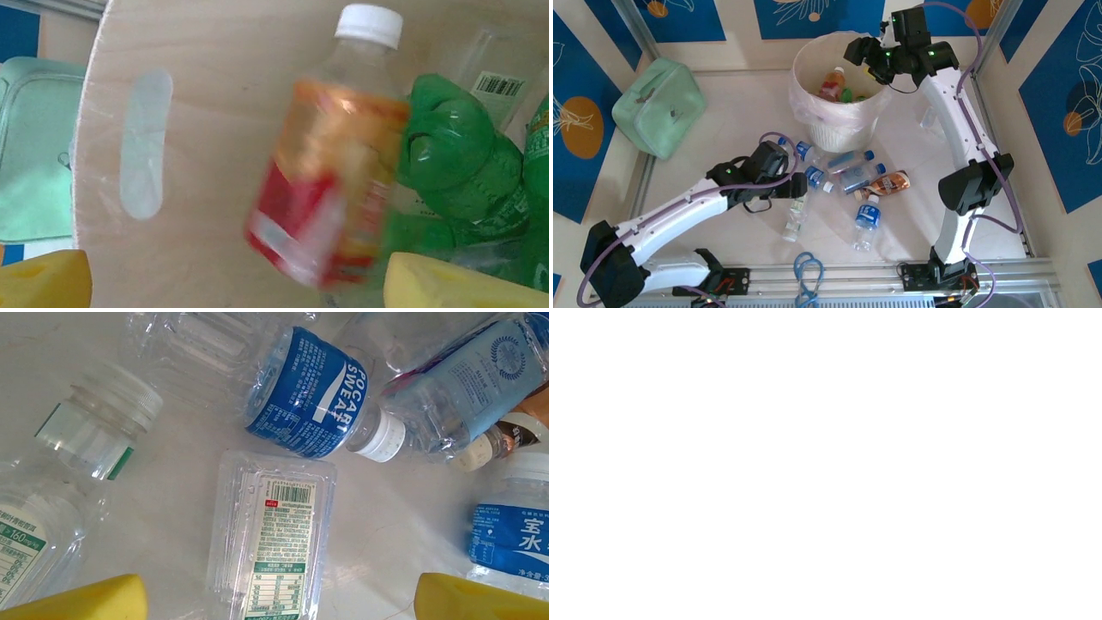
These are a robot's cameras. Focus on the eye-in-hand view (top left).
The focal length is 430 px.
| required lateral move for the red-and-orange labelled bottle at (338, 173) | right |
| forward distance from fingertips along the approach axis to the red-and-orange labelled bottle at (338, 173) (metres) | 0.085 |
